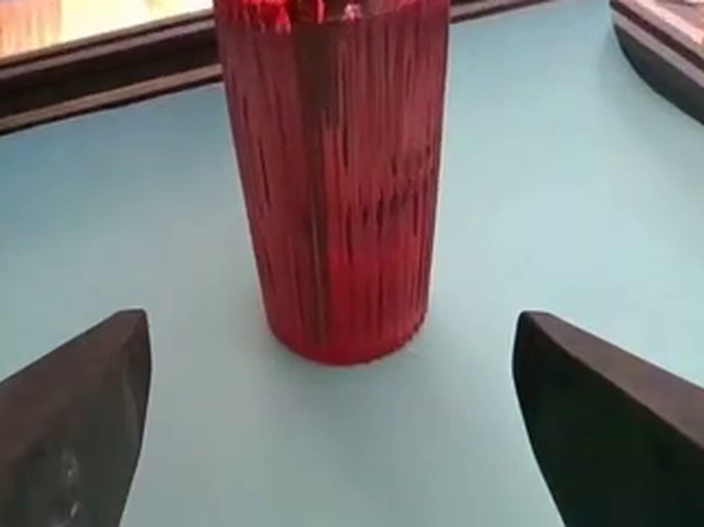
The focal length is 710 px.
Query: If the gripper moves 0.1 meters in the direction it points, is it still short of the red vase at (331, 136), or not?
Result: No
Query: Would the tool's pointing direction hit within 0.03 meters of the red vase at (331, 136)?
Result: Yes
